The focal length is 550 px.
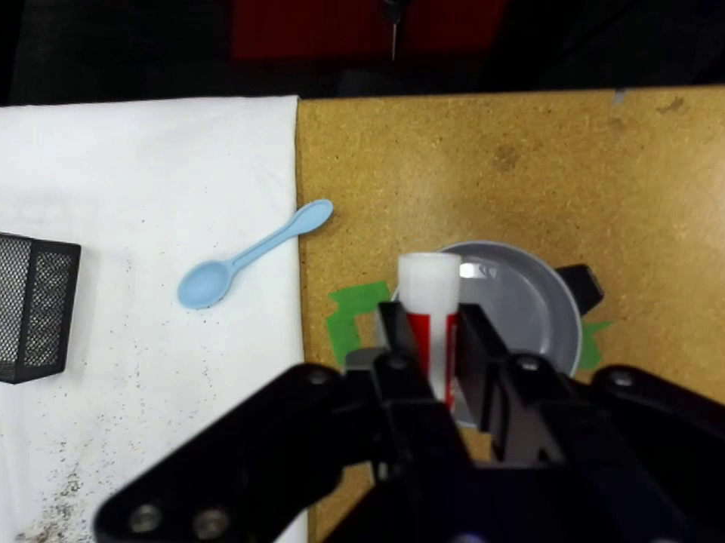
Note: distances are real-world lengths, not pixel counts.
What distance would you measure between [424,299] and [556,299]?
0.253 meters

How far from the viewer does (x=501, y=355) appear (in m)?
0.137

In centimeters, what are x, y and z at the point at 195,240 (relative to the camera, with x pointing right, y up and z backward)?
(-13.7, 2.6, -44.5)

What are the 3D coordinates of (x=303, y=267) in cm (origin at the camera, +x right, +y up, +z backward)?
(-4.8, 0.3, -43.9)

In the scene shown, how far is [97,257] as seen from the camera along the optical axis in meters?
0.454

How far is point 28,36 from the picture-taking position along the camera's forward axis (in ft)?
4.223

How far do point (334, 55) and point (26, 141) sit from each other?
2.672ft

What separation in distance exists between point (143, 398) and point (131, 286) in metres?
0.093

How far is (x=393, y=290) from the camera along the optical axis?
0.430 meters

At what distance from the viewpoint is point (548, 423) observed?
10.0cm

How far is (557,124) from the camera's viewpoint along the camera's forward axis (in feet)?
1.371

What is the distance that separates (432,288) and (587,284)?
238 mm

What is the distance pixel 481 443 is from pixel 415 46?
892 mm

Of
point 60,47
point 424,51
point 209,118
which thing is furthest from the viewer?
point 60,47

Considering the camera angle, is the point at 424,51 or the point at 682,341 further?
the point at 424,51

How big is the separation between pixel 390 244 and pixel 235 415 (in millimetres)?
332

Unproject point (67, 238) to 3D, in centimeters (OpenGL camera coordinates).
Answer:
(-25.0, 2.8, -45.7)

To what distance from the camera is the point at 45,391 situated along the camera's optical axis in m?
0.456

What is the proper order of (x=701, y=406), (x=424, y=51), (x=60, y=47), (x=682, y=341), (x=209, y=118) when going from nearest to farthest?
(x=701, y=406)
(x=682, y=341)
(x=209, y=118)
(x=424, y=51)
(x=60, y=47)

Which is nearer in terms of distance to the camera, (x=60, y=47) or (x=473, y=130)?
(x=473, y=130)

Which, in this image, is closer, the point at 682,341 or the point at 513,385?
the point at 513,385

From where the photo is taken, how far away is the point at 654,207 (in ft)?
1.346

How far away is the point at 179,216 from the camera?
448mm
